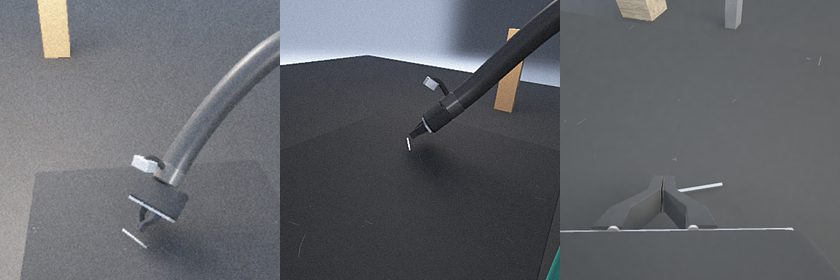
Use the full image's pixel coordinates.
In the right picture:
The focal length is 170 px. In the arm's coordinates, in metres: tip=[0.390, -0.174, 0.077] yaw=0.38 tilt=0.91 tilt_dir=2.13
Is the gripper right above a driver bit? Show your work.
Driver bit: pixel (701, 187)
Where the gripper would land, going straight down: (674, 197)
Gap right in the picture ≈ 0.026 m
Gap up in the picture ≈ 0.006 m
Picture right, in the arm's axes = (cos(yaw), sin(yaw)) = (cos(0.38), sin(0.38)) = (0.929, 0.371)
Picture up, in the arm's axes = (-sin(yaw), cos(yaw)) = (-0.371, 0.929)
Move = gap right × picture right + gap up × picture up = 0.026 × (0.929, 0.371) + 0.006 × (-0.371, 0.929) = (0.022, 0.015) m
New position = tip + move = (0.390, -0.174) + (0.022, 0.015) = (0.412, -0.159) m
Distance to move = √(0.022² + 0.015²) = 0.027 m
Lined up (within 0.02 m)? 0.027 ≥ 0.02, so no
